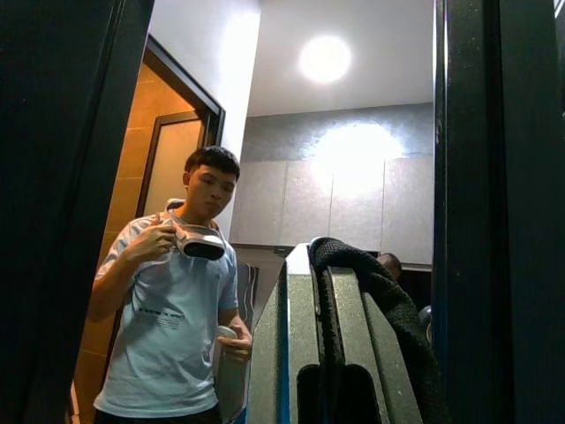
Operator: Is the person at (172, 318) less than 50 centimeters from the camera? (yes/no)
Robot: No
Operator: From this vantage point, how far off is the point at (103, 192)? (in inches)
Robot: 29.9 inches
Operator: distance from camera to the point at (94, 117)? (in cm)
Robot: 73.0 centimeters
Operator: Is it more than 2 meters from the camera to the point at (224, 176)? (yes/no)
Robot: No
